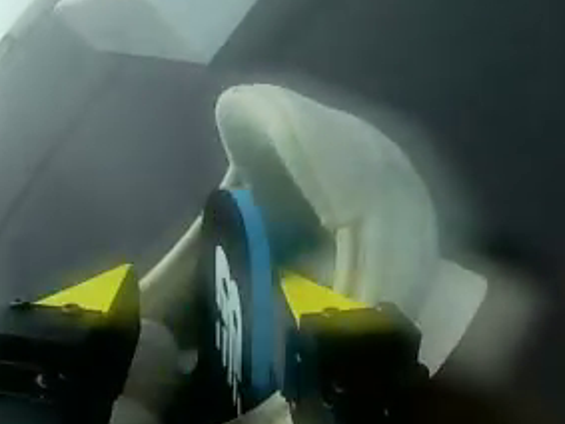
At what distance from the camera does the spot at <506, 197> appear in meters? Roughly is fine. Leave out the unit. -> 0.17
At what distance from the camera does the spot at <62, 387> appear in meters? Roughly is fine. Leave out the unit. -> 0.07
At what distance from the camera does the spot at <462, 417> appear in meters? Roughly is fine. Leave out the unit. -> 0.14
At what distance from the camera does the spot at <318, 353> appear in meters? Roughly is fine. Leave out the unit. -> 0.08
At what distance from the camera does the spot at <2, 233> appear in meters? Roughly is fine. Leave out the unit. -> 0.47
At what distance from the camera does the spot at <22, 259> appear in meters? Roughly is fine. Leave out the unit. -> 0.39
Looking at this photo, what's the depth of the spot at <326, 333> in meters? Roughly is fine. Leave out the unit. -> 0.08
